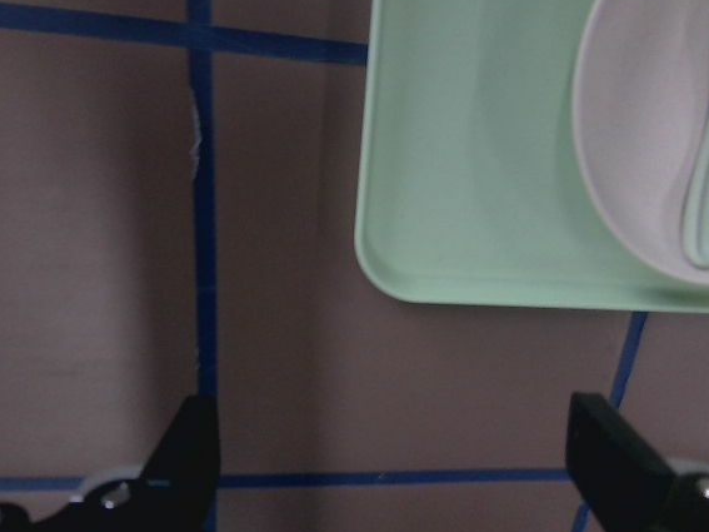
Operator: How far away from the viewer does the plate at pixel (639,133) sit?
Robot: Approximately 29.2 cm
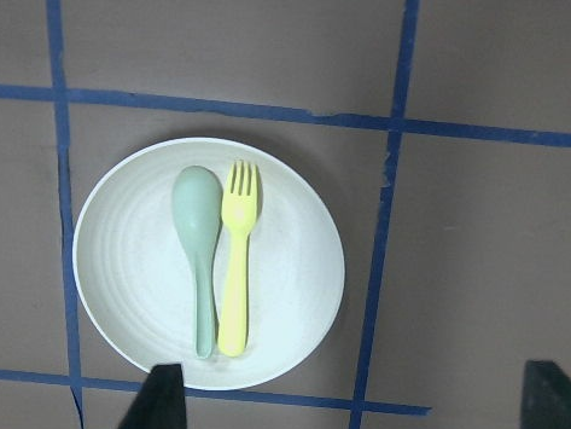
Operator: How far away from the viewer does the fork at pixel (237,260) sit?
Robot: Approximately 42.9 cm
